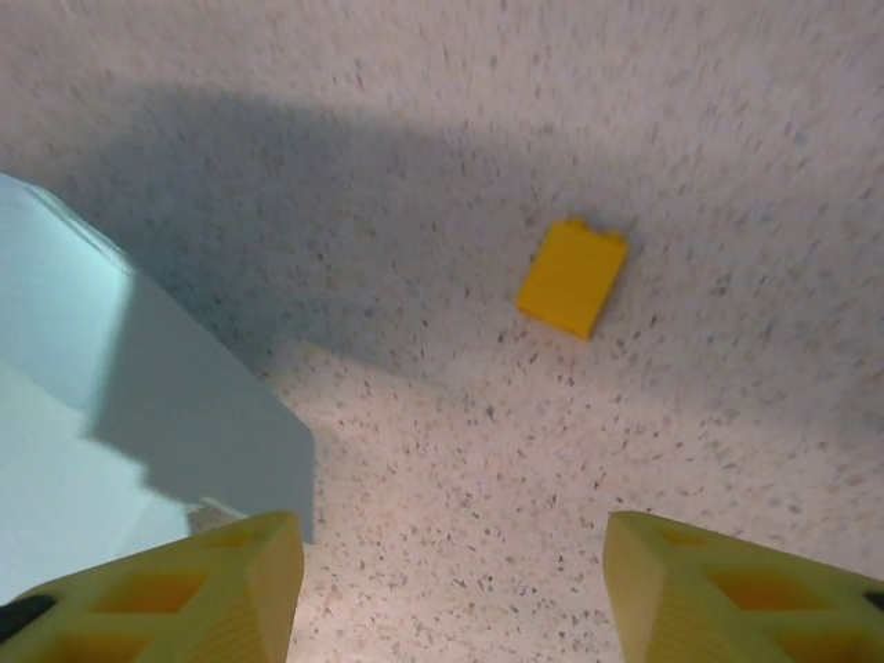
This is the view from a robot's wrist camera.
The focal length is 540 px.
The physical width of the tiny orange block comes out to 1.3 in.
From where the picture was taken, the tiny orange block is about 8.3 in away.
